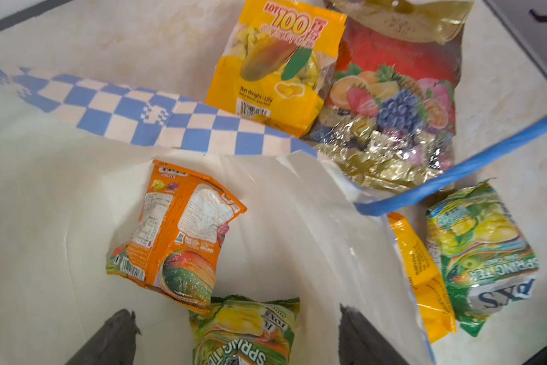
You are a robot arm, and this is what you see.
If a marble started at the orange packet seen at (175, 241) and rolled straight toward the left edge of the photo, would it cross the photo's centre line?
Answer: No
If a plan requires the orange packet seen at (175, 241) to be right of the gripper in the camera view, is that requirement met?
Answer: No
